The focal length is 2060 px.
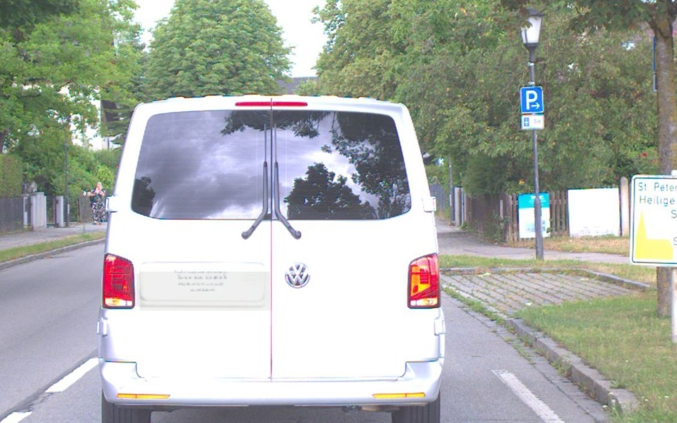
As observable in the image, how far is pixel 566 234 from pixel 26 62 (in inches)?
984

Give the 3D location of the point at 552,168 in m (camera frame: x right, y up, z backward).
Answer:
(4.19, 0.83, -40.48)

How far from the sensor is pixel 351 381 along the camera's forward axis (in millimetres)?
10305

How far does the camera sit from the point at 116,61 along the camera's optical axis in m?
61.2

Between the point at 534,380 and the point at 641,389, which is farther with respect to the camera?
the point at 534,380

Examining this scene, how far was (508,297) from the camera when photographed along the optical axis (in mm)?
26649

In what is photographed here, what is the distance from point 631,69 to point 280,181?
1178 inches

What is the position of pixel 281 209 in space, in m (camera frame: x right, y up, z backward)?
(-0.29, 0.01, -10.41)

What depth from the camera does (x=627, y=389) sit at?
1409 centimetres

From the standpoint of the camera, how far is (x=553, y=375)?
16.4 m

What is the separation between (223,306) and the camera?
10.3m

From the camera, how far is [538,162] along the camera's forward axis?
134 feet

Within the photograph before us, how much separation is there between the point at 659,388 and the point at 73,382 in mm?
4528

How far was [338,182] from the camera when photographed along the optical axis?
10.3 m

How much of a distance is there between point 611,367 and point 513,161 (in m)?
28.6

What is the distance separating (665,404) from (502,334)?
7.34 metres

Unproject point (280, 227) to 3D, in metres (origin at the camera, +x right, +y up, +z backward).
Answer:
(-0.29, -0.08, -10.31)

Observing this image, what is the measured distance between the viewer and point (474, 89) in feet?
140

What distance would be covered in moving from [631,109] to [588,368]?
25372 millimetres
